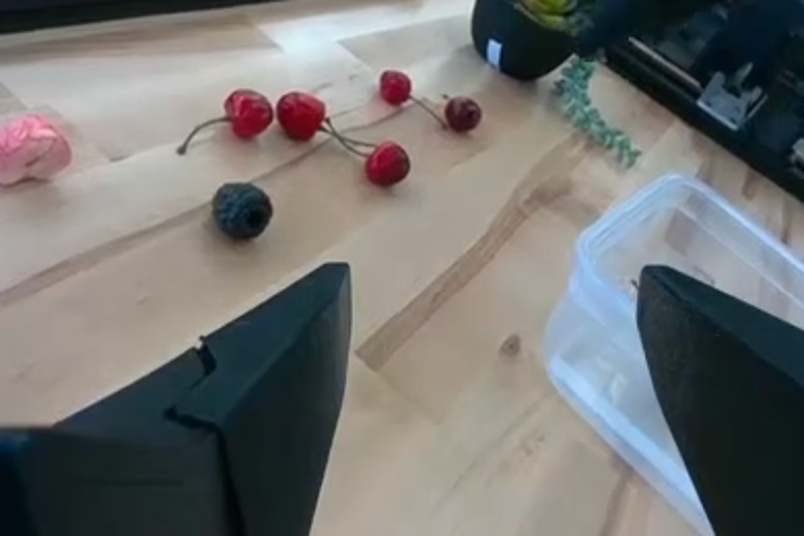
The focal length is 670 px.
From the fingertips, how far forward (along the gripper axis) is the cherries at (304, 118)?
A: 75.6 cm
B: 36.2 cm
C: 25.1 cm
D: 52.4 cm
Answer: C: 25.1 cm
Could you work out how far sideways the hand has to go to line up with the cherries at (304, 118)?
A: left 8.2 cm
B: right 8.2 cm
Answer: A: left 8.2 cm
